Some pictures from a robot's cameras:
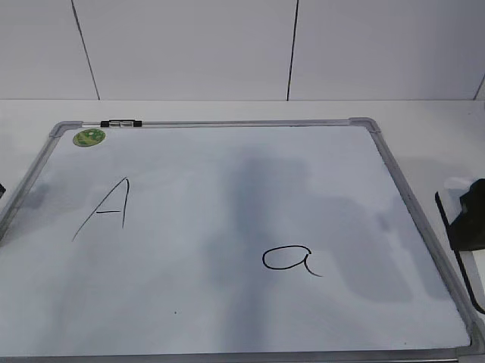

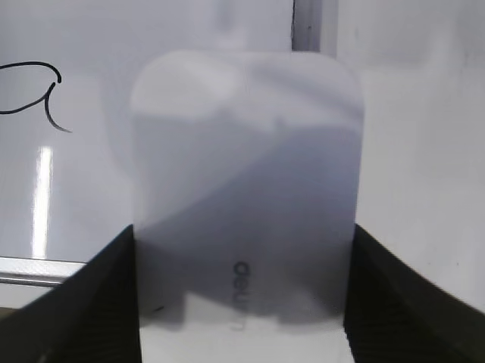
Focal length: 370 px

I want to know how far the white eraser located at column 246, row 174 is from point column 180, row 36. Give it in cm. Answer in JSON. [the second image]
{"estimate_cm": 17.9}
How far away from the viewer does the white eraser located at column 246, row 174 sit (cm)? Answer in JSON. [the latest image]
{"estimate_cm": 10.3}
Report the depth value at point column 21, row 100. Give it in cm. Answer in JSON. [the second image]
{"estimate_cm": 26.1}
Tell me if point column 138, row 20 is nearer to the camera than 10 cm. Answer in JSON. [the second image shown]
{"estimate": false}
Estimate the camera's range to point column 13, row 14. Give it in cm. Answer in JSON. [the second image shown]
{"estimate_cm": 26.0}
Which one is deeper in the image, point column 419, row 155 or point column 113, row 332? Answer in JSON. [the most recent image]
{"estimate": "point column 419, row 155"}
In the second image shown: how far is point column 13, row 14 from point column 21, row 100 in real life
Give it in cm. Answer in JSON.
{"estimate_cm": 6.0}
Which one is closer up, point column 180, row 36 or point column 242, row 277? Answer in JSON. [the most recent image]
{"estimate": "point column 242, row 277"}
